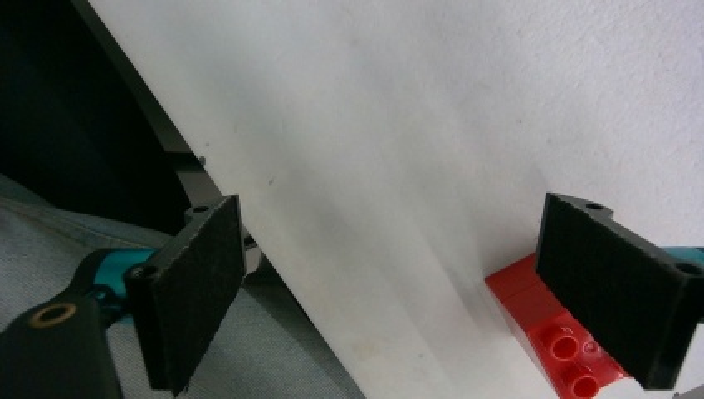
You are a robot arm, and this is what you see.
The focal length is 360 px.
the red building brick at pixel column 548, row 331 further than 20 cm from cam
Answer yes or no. no
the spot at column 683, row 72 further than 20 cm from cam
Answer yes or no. no
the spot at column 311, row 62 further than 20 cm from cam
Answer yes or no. no
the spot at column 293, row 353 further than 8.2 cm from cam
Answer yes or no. yes
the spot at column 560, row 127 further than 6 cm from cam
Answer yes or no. yes
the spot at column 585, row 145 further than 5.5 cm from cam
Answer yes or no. yes
